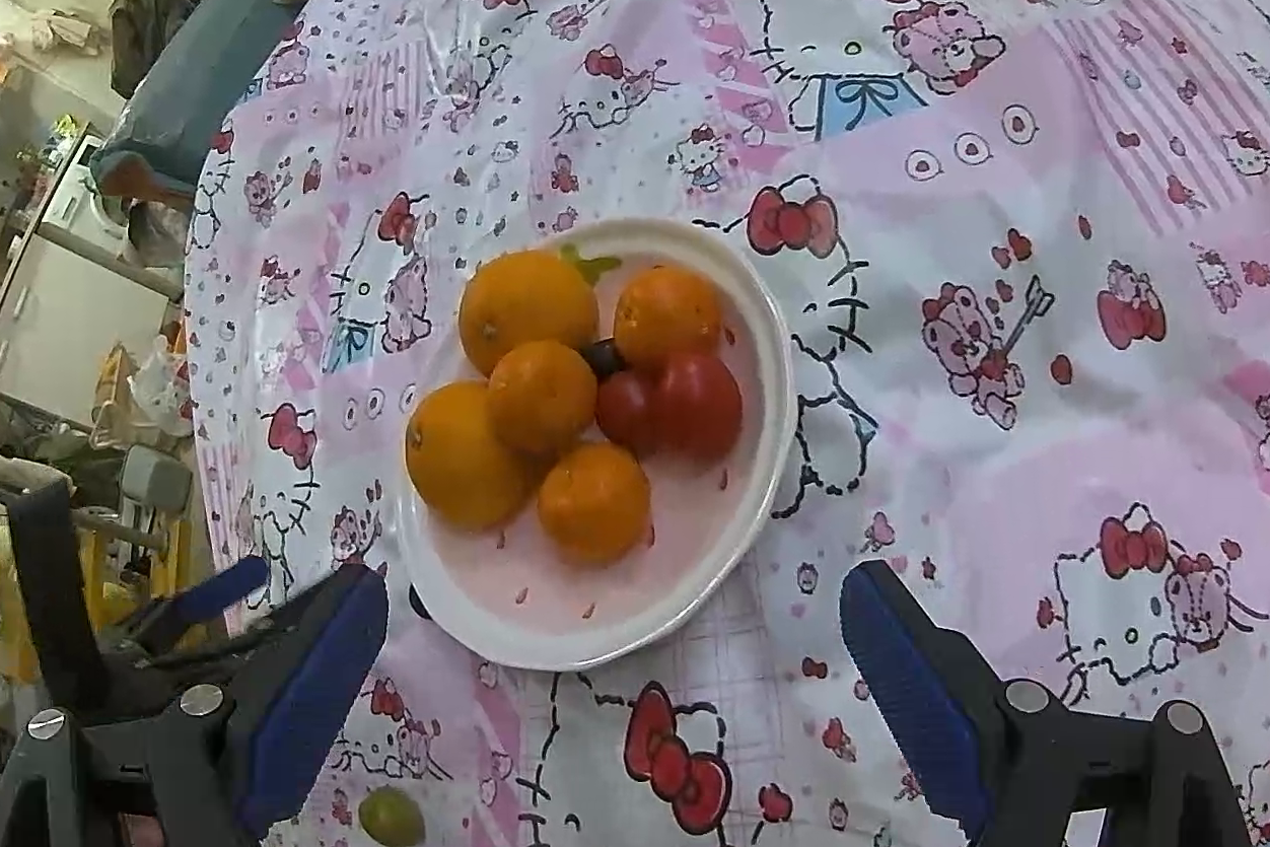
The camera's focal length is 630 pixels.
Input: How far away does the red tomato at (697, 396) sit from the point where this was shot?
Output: 22.2 centimeters
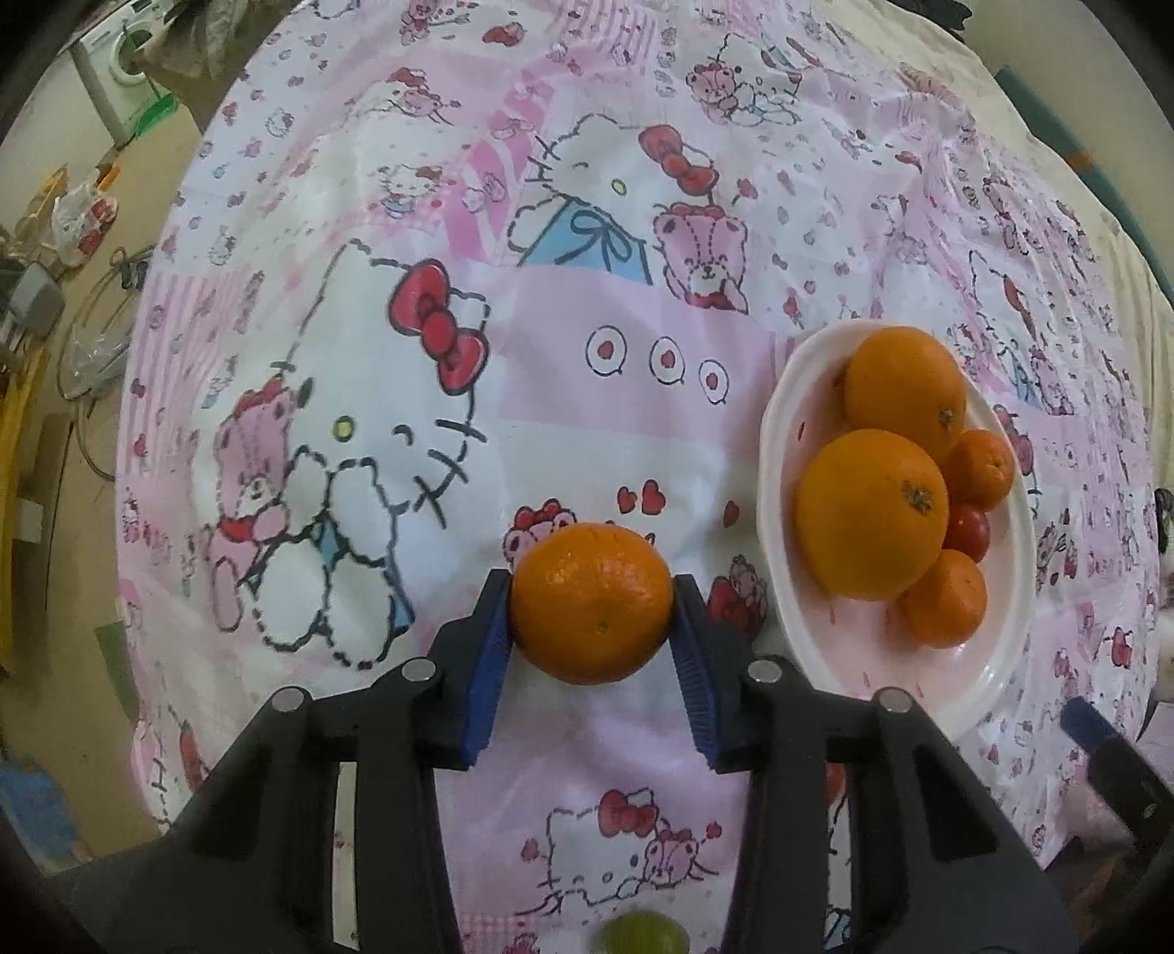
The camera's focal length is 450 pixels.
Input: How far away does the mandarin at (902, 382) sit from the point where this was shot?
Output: 14.5 centimeters
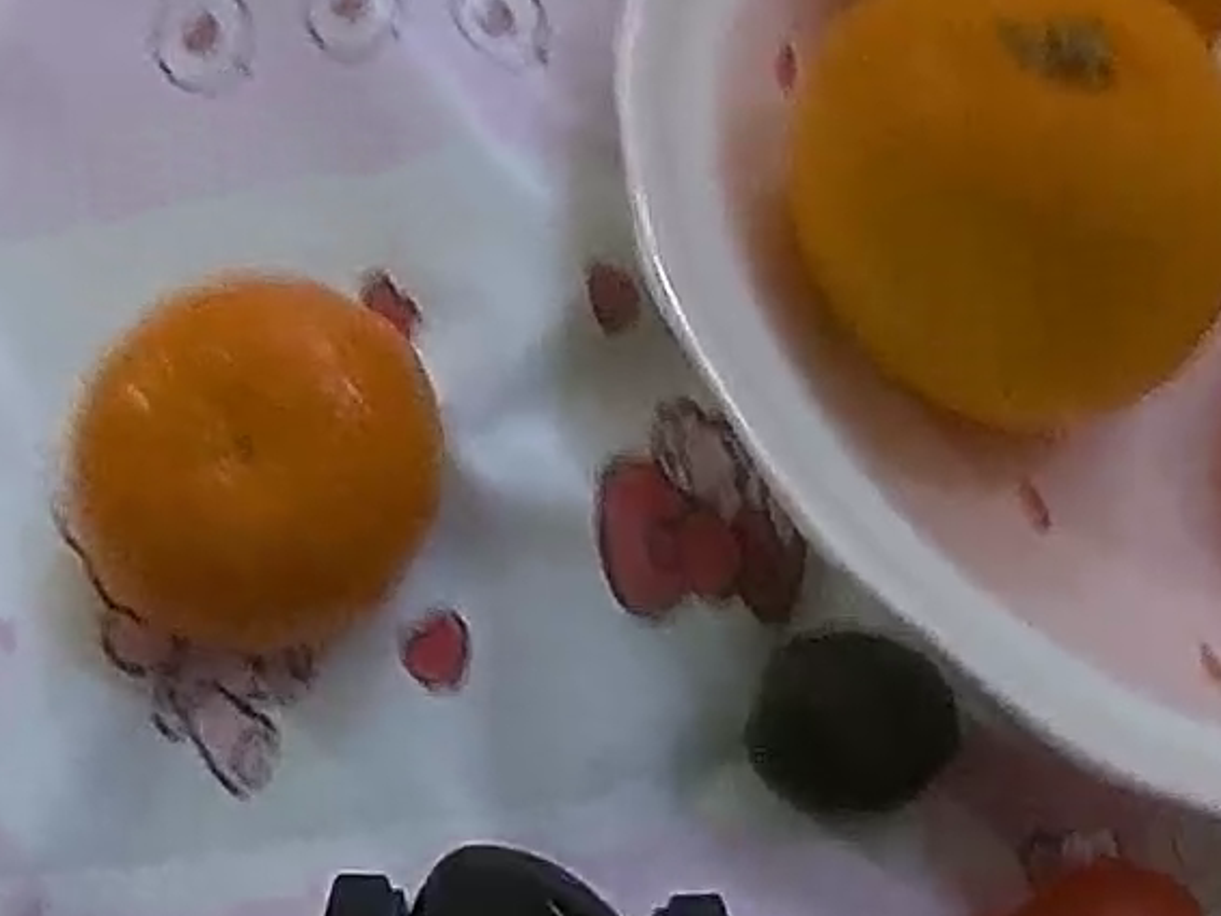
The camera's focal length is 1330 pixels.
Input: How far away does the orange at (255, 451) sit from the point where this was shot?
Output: 14.0 centimeters
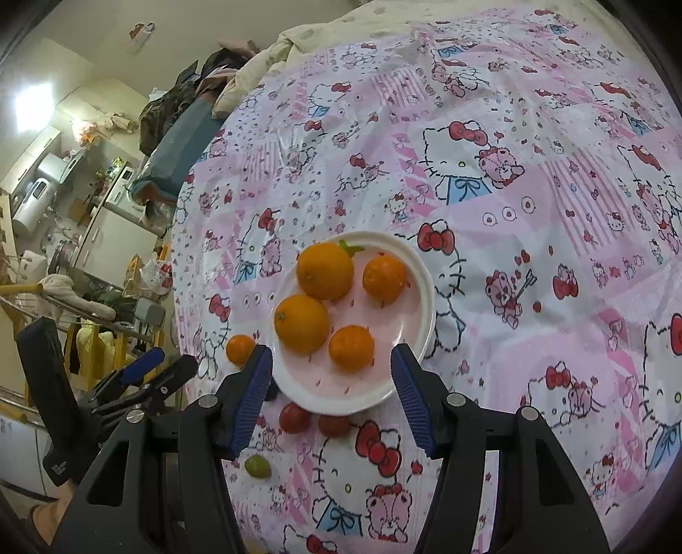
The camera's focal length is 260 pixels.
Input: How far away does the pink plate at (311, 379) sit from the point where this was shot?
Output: 27.0 centimeters
